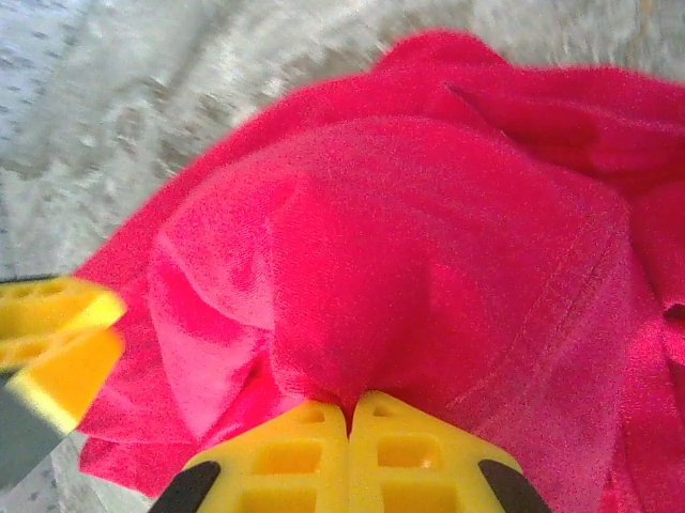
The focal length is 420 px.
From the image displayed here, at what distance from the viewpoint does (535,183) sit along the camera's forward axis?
12.9cm

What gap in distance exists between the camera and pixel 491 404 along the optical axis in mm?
101

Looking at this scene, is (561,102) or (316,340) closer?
(316,340)

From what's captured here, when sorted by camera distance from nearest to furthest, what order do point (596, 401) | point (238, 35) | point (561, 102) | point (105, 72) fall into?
point (596, 401), point (561, 102), point (238, 35), point (105, 72)

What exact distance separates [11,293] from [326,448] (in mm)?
201

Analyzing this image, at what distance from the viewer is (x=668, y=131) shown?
130 millimetres

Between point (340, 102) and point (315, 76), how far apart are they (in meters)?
0.058

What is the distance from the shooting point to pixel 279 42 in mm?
257

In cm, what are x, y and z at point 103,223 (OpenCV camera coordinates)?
(-25.3, -3.5, 43.6)

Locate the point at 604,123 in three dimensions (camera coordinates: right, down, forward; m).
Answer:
(0.087, -0.045, 0.138)

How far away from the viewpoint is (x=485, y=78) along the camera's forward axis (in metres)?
0.161

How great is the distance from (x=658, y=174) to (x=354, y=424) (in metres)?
0.131

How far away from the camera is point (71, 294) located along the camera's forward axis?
201mm

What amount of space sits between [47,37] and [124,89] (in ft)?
0.582

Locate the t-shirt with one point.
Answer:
[407, 235]

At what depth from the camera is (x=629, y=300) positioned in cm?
12.7

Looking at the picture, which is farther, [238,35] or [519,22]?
[238,35]

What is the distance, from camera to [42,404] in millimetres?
157
